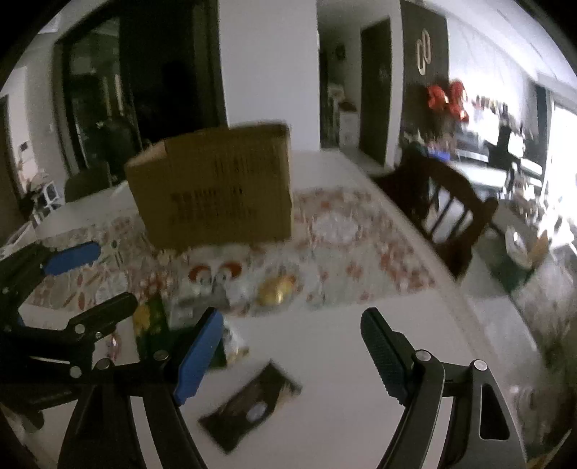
What's the depth of the point at (370, 76) in this frame, in cm? No need to be exact.
=> about 230 cm
What distance separates the white table at pixel (343, 361) from the dark wooden chair at pixel (476, 218), in cm? No need to be exact.
=> about 40 cm
Measure how far the gold-wrapped sweet at pixel (276, 289) and the flat dark packet at pixel (252, 408) are from each other. [cm] No need to be exact.
=> about 13 cm
Find the distance between the point at (443, 283) and the open brown cardboard box at pixel (216, 188). [cm] No need to be exact.
=> about 32 cm
Find the distance between the gold-wrapped sweet at pixel (276, 289) and the camera. [cm] No need to be exact.
=> about 24 cm
